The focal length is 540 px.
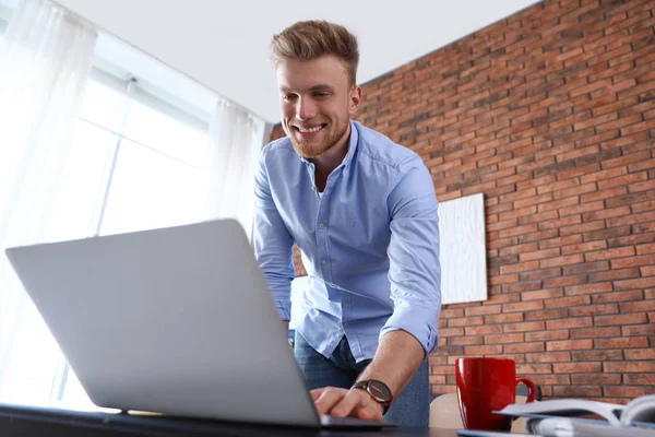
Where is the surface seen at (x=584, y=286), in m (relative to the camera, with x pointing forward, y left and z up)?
(3.10, -1.46, -0.39)

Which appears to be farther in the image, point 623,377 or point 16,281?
point 16,281

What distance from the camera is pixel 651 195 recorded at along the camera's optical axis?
298cm

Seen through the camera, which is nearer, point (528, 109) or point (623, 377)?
point (623, 377)

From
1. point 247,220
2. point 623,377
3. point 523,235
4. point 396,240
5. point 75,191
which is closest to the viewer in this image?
point 396,240

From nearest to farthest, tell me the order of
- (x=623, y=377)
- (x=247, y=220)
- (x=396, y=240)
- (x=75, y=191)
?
(x=396, y=240) → (x=623, y=377) → (x=75, y=191) → (x=247, y=220)

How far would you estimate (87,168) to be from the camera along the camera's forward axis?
4.27m

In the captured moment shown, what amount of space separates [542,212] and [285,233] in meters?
2.39

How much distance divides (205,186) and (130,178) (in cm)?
64

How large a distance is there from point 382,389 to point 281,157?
31.6 inches

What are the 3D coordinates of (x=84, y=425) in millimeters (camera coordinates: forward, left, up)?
(446, 199, -170)

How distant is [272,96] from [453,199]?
7.03ft

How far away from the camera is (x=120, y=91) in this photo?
15.4 ft

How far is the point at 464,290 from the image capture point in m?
3.60

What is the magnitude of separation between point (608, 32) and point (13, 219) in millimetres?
3975

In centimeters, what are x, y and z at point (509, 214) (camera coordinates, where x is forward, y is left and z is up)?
(351, -117, 2)

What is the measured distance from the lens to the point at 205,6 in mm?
3965

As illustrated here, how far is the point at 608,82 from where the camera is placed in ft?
10.9

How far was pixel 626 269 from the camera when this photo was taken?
9.77 feet

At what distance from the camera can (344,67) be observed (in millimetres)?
1311

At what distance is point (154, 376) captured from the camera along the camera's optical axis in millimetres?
534

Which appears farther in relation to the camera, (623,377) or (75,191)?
(75,191)

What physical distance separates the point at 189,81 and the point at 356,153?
3.94 m
